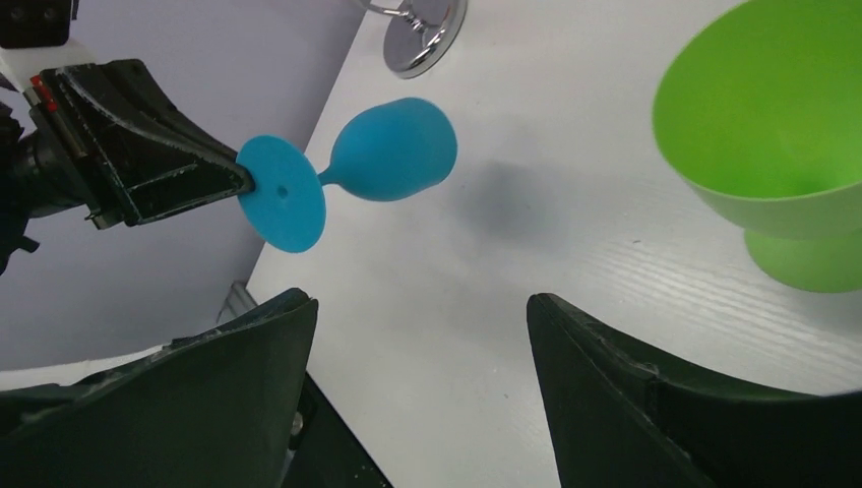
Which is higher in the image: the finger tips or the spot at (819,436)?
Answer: The finger tips are higher in the image.
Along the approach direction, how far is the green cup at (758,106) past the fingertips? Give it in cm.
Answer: I'd say 8.5 cm.
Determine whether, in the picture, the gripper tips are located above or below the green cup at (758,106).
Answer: The gripper tips appear below the green cup at (758,106) in the picture.
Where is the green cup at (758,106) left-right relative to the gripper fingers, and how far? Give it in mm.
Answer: It comes to 146 mm right.
